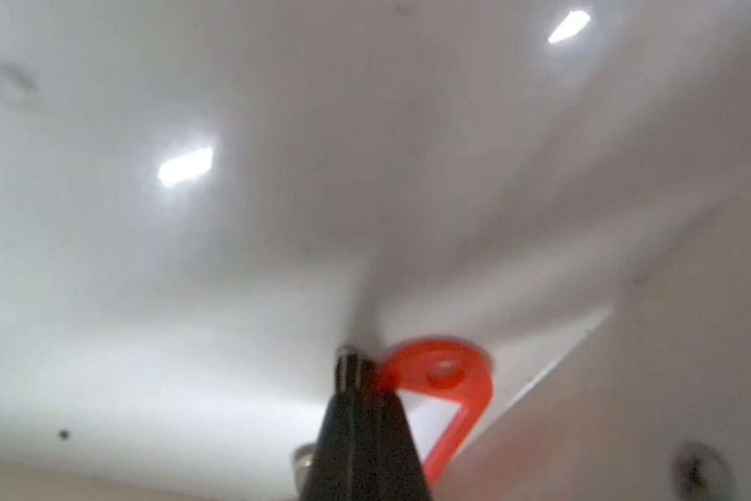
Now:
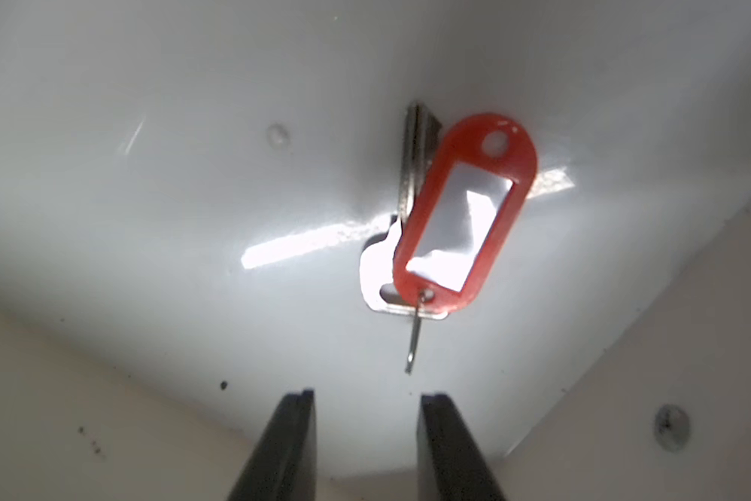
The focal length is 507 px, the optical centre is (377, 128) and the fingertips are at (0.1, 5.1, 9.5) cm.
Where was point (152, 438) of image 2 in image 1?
out of view
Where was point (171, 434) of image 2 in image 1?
out of view
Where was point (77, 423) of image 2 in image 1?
out of view
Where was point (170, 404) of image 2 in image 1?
out of view
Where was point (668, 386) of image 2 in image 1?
[689, 410]
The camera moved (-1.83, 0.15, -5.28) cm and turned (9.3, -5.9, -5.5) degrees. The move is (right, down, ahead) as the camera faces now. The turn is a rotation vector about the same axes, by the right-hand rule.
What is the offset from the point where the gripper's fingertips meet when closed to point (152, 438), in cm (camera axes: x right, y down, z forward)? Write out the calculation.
Match in image 1: out of view, so can't triangulate
Depth by eye ≈ 14.7 cm
Right of the camera ≈ -6.5 cm
Down from the camera ≈ 8.4 cm
Offset = (right, down, depth) - fingertips = (-6.5, 8.4, 14.7) - (0.1, 5.1, 9.5) = (-6.6, 3.3, 5.2) cm
Between the fingers? no
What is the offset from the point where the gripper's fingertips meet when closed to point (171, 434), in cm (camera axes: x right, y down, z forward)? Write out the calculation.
Match in image 1: out of view, so can't triangulate
Depth by eye ≈ 15.1 cm
Right of the camera ≈ -6.1 cm
Down from the camera ≈ 8.5 cm
Offset = (right, down, depth) - fingertips = (-6.1, 8.5, 15.1) - (0.1, 5.1, 9.5) = (-6.2, 3.4, 5.6) cm
Between the fingers? no
